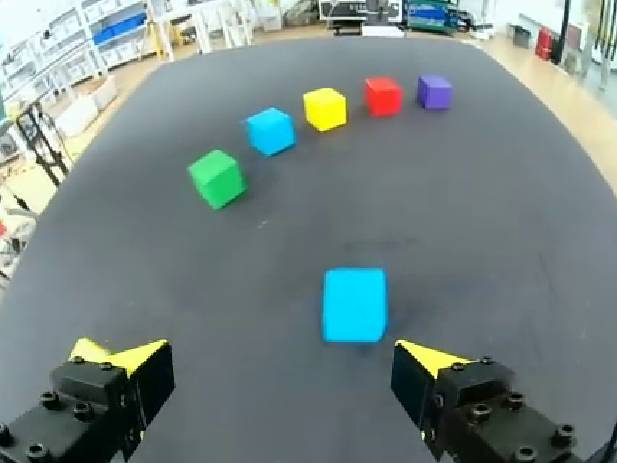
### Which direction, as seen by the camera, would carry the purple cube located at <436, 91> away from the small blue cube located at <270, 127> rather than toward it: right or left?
Right

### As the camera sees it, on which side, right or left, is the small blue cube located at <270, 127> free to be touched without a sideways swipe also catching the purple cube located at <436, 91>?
Left

